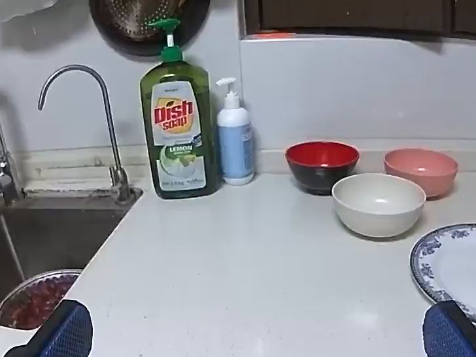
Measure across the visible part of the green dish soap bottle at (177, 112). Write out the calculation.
Actual size ~ 28.5 cm
Opposite edges: (167, 19), (187, 198)
Apparent size = sqrt((187 - 167)**2 + (198 - 19)**2) = 180 px
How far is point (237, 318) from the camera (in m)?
0.38
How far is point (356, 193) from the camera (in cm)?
55.5
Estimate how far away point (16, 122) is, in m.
0.74
